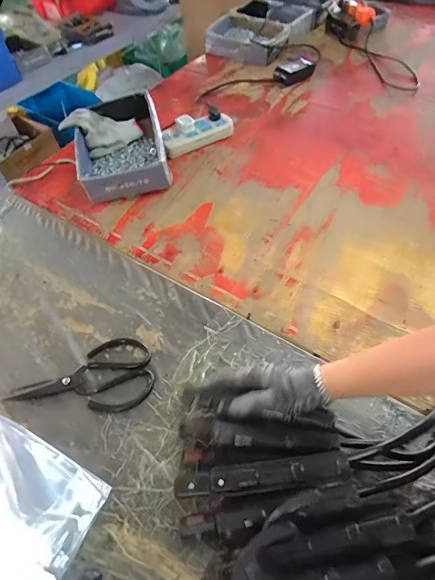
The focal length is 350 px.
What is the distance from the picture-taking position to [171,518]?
43.6 centimetres

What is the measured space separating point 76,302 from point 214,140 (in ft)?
1.831

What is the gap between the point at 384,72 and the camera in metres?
1.168

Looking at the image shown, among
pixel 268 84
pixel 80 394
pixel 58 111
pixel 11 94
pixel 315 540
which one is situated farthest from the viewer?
pixel 58 111

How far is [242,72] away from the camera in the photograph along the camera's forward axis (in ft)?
3.860

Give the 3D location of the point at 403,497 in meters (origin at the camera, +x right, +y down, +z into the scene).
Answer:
(0.235, 0.263, 0.445)

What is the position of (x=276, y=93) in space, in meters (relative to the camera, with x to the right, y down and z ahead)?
(0.180, -0.605, 1.082)

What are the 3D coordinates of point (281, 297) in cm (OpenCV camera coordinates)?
(11.6, 1.3, 63.1)

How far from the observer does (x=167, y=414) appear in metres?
0.509

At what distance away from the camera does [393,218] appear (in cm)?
74.4

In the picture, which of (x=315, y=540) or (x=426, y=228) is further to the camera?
(x=426, y=228)

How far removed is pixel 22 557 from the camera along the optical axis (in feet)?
1.237

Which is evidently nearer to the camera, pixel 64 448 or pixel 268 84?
pixel 64 448

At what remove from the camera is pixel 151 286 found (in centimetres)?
65.4

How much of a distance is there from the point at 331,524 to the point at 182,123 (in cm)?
86.8

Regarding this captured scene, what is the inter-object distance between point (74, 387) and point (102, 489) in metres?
0.152

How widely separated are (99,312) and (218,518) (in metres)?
0.375

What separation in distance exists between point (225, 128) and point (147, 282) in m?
0.498

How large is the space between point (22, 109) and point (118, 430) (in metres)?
2.536

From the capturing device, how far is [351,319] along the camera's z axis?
59.8cm

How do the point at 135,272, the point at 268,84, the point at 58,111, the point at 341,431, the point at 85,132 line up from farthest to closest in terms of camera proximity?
the point at 58,111 → the point at 268,84 → the point at 85,132 → the point at 135,272 → the point at 341,431

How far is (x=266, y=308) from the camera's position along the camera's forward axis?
2.030 ft

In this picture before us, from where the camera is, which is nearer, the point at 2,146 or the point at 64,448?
the point at 64,448
